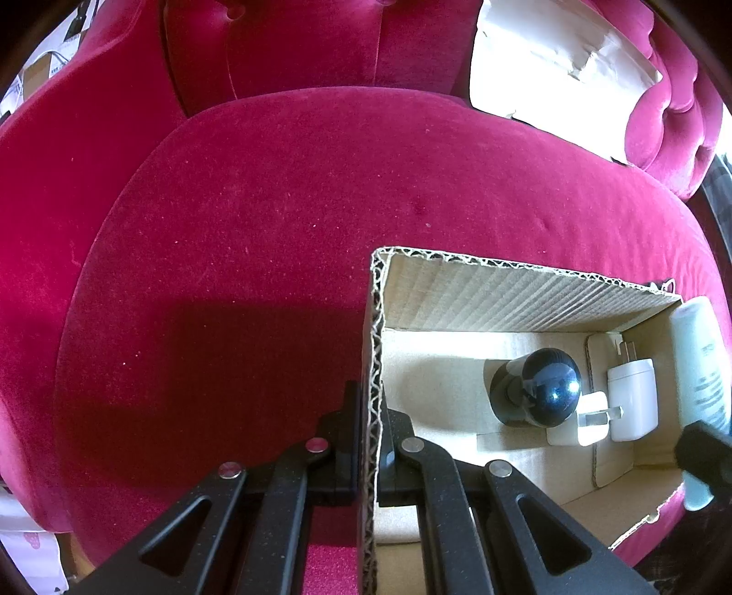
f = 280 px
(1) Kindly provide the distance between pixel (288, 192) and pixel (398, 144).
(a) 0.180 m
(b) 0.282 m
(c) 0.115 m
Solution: c
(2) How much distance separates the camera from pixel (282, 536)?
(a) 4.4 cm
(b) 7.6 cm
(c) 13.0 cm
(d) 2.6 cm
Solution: a
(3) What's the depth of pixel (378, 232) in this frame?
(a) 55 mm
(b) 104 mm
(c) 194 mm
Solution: c
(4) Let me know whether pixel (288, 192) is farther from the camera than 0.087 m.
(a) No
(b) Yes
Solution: b
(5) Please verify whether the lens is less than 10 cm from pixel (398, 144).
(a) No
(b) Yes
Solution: a
